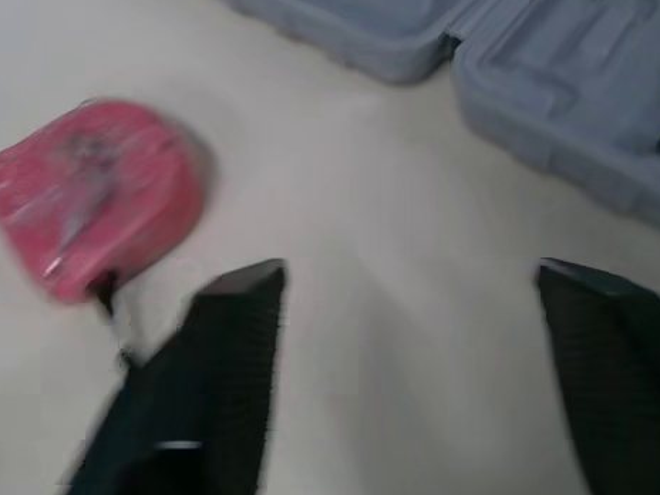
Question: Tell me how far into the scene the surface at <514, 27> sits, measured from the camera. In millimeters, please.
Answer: About 178 mm from the camera.

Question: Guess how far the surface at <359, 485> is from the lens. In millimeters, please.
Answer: Around 135 mm.

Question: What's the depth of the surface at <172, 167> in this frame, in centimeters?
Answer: It's about 17 cm away.

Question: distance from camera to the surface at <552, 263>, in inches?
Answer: That's 4 in.

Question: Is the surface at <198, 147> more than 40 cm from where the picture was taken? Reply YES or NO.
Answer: NO

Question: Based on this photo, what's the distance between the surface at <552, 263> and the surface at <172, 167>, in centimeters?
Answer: roughly 11 cm

